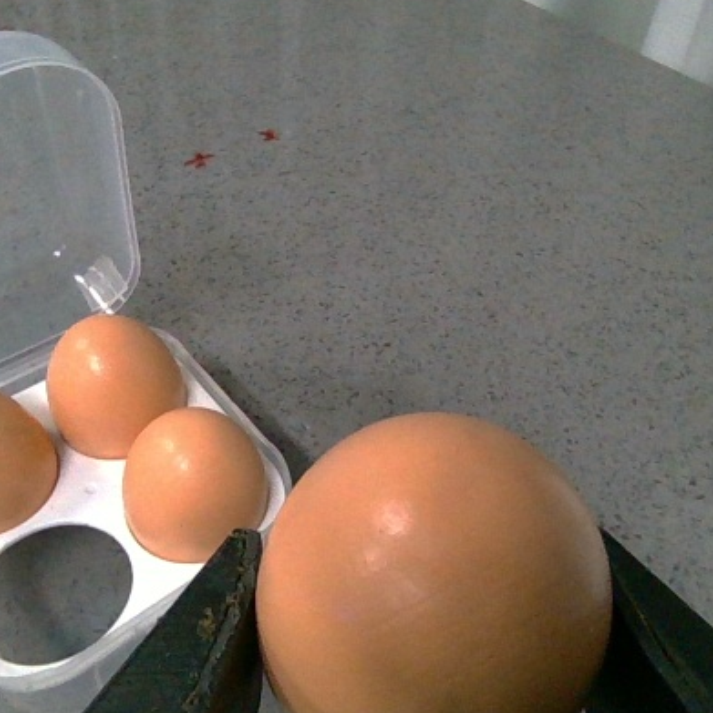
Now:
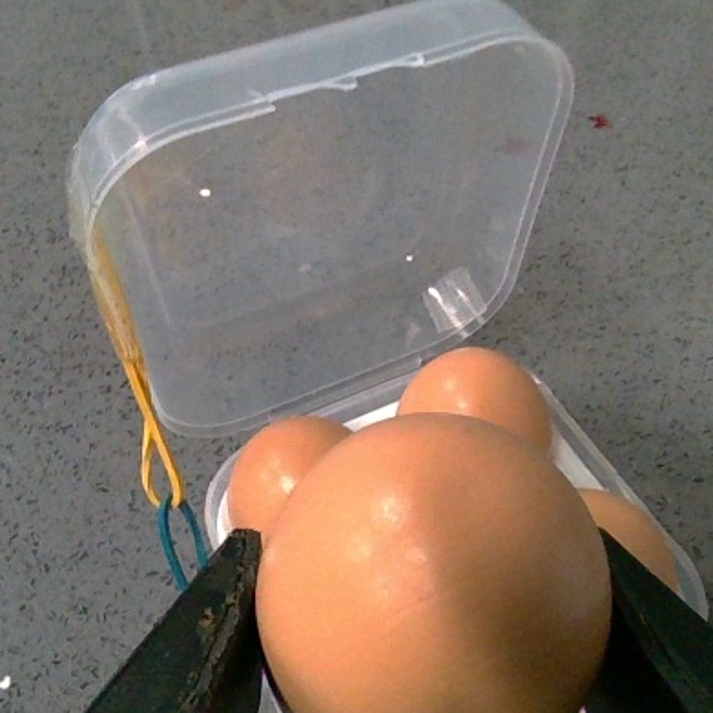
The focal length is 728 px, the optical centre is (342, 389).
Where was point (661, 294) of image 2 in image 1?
[310, 270]
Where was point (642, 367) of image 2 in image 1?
[292, 328]
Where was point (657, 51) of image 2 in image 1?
[320, 75]
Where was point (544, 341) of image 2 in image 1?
[212, 317]
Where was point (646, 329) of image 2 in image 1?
[297, 298]
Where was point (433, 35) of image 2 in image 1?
out of view
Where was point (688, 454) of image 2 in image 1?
[324, 390]
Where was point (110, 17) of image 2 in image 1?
out of view
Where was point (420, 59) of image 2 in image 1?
out of view
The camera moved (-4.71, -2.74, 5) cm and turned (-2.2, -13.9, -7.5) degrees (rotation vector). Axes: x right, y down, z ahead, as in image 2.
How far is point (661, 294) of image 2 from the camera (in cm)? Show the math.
In image 1: (310, 270)
Lens distortion: small
Corrected for the turn = (310, 270) rotated by (2.2, 13.9, 7.5) degrees = (507, 247)
Disparity in x = 507 − 661 = -154 px
Pixels from centre = 507 − 342 = 165 px
Depth = (focal length × move right − pixels from centre × move ahead) ÷ disparity = (728 × (-4.71) − 165 × 5) ÷ (-154) = (-3428.88 − 825) ÷ (-154) = -4253.88 ÷ (-154) = 27.6 cm
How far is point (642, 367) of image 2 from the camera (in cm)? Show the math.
In image 1: (292, 328)
Lens distortion: small
Corrected for the turn = (292, 328) rotated by (2.2, 13.9, 7.5) degrees = (480, 304)
Disparity in x = 480 − 642 = -162 px
Pixels from centre = 480 − 342 = 138 px
Depth = (focal length × move right − pixels from centre × move ahead) ÷ disparity = (728 × (-4.71) − 138 × 5) ÷ (-162) = (-3428.88 − 690) ÷ (-162) = -4118.88 ÷ (-162) = 25.4 cm
